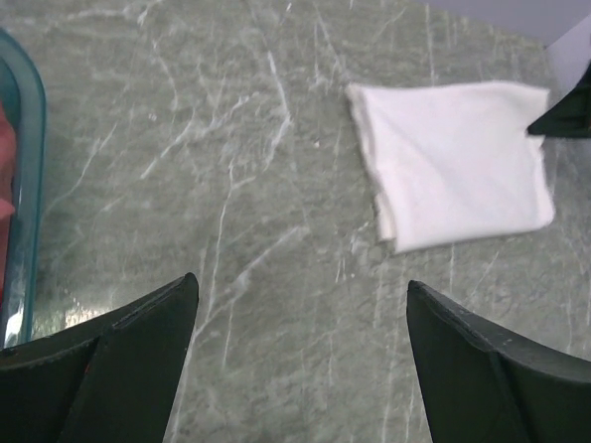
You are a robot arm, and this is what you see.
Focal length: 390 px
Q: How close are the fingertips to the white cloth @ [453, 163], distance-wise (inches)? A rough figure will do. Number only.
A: 17
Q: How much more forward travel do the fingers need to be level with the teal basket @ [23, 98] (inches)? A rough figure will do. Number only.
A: 6
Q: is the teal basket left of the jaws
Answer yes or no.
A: yes
